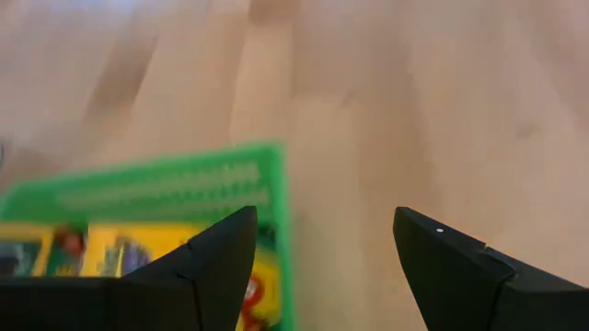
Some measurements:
- Of point (84, 250) and point (454, 51), which sits deeper in the scene?
- Point (454, 51) is farther.
- is the camera less than 8 centimetres away from point (433, 211)
- no
- How long would a straight line from point (84, 250) to point (454, 51) be in centimeters?
- Roughly 28.4 centimetres in a straight line.
- From the camera's point of view, is point (234, 39) or point (435, 76) farther away?
- Point (234, 39), by depth.
- Estimate the camera's range to point (74, 37). [centimeters]
- It's roughly 33.7 centimetres from the lens.
- Between point (375, 174) and point (234, 39), how far is it in centimeters?
- About 19.5 centimetres, straight-line.
- Could you tell me how far apart point (435, 76) and point (433, 211) really are in centimeters?
- 11.1 centimetres or so.
- Point (375, 174): less than 9 centimetres from camera?
- no
